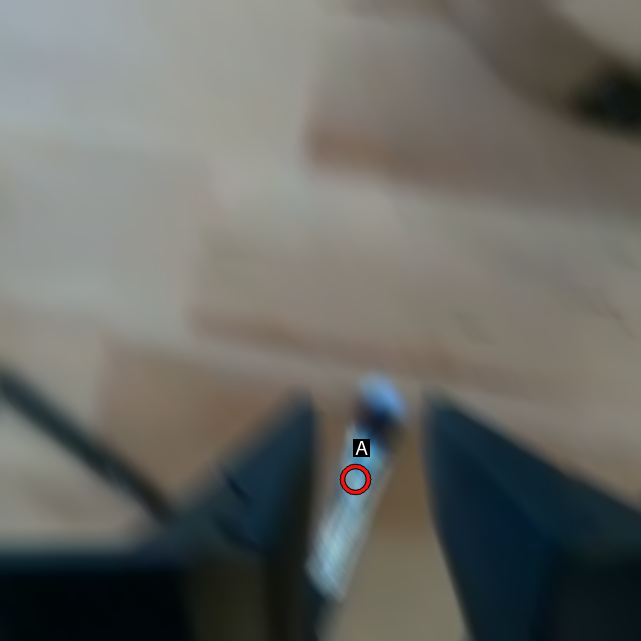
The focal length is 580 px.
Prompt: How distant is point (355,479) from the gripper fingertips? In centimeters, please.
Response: I estimate 4.9 cm.

